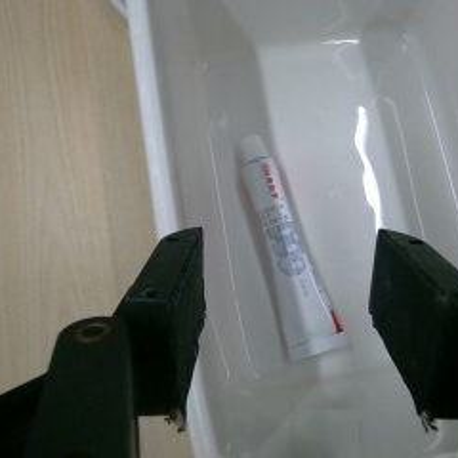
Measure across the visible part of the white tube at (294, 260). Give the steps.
Actual size: about 11.9 cm
Opposite edges: (268, 155), (318, 353)
Size in the image = sqrt((318 - 268)^2 + (353 - 155)^2) = 204 px
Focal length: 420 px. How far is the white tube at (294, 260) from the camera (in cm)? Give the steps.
Depth = focal length * actual size / size in the image = 420 * 11.9 / 204 = 24.5 cm
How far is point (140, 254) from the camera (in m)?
0.261
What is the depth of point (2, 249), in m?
0.261
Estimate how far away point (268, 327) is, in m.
0.250
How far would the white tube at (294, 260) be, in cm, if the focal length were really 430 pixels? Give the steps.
Depth = focal length * actual size / size in the image = 430 * 11.9 / 204 = 25.1 cm
